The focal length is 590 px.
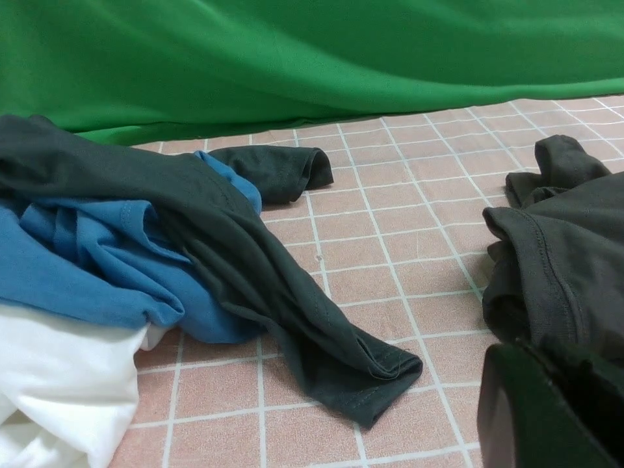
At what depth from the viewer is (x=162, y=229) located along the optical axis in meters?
0.340

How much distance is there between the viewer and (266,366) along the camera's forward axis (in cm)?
33.9

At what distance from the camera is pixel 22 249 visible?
31.2 cm

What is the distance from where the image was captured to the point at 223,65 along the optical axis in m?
0.600

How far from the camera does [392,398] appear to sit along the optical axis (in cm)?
31.0

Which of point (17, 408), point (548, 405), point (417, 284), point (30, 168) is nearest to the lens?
point (548, 405)

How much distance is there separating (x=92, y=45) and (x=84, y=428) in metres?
0.425

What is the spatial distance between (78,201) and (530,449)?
0.298 metres

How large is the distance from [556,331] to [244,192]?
225 mm

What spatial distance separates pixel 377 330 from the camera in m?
0.358

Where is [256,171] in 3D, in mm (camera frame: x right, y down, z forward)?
(-46, -52, 489)

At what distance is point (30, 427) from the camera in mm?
280

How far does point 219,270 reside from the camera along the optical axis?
344 millimetres

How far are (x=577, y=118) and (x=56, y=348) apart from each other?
543 mm

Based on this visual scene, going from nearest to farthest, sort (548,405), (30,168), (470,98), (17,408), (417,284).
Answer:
(548,405) → (17,408) → (30,168) → (417,284) → (470,98)

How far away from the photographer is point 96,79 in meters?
0.600

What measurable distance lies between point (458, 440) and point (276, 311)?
0.124 metres

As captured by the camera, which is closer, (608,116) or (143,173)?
(143,173)

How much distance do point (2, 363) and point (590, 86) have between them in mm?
642

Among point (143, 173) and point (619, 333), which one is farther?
point (143, 173)

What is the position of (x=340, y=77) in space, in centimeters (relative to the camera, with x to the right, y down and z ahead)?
(3.0, -16.7, 62.5)

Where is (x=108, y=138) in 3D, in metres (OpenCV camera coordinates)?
(-0.213, -0.100, 0.617)

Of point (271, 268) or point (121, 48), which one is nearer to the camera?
point (271, 268)
